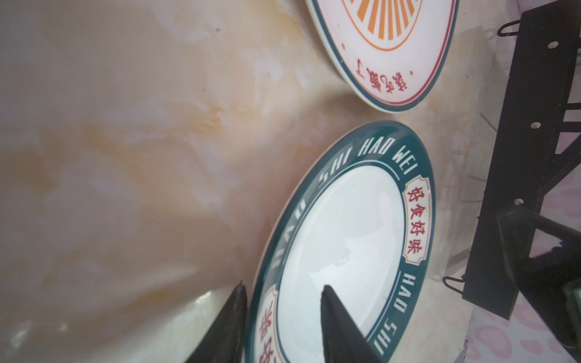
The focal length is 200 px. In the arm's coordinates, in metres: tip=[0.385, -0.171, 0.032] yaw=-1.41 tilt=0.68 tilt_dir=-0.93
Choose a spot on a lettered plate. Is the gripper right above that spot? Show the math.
Lettered plate: at (352, 235)
Going straight down, the gripper lands at: (272, 289)
Offset right in the picture ≈ 0.078 m
Offset up in the picture ≈ 0.004 m
Picture right, in the arm's axes = (cos(yaw), sin(yaw)) = (cos(-1.41), sin(-1.41)) = (0.160, -0.987)
Picture up, in the arm's axes = (-sin(yaw), cos(yaw)) = (0.987, 0.160)
Move = offset right · picture right + offset up · picture up = 0.078 · (0.160, -0.987) + 0.004 · (0.987, 0.160) = (0.016, -0.076) m
Target = tip + move = (0.385, -0.171) + (0.016, -0.076) = (0.401, -0.247) m
Length of the move = √(0.016² + (-0.076)²) = 0.078 m
Lined up (within 0.02 m)? 0.078 ≥ 0.02, so no
